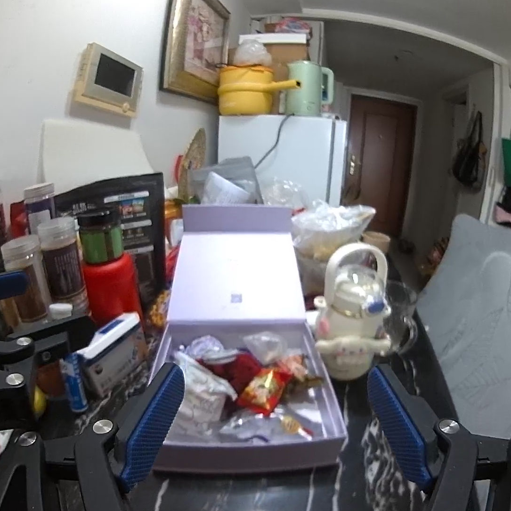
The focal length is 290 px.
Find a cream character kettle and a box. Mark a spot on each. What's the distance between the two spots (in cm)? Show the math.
Cream character kettle: at (353, 308), depth ≈ 36.1 cm
Box: at (228, 294), depth ≈ 47.6 cm
Offset in the image plane ≈ 17.8 cm
Depth offset = 47.6 − 36.1 = 11.5 cm
Distance = √(offset in the image plane² + depth offset²) = √(17.8² + 11.5²) = 21.2 cm
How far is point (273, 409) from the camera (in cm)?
30.7
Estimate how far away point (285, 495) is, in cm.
25.2
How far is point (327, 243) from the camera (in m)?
0.588
